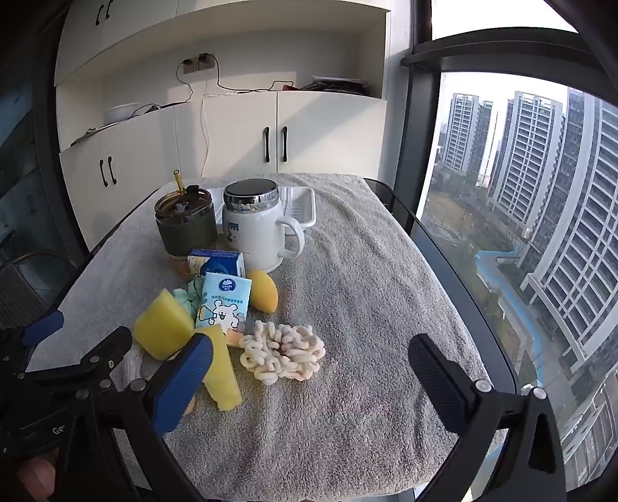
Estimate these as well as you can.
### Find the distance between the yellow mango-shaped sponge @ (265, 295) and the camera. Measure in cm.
Roughly 27.2 cm

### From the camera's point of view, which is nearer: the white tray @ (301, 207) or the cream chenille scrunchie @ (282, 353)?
The cream chenille scrunchie

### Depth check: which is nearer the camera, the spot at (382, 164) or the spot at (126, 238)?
The spot at (126, 238)

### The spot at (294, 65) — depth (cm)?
Roughly 84.3 cm

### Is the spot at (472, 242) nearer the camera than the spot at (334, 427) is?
No

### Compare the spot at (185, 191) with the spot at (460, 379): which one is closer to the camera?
The spot at (460, 379)

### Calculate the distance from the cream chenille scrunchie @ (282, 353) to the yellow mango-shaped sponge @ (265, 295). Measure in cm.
Roughly 7.9 cm

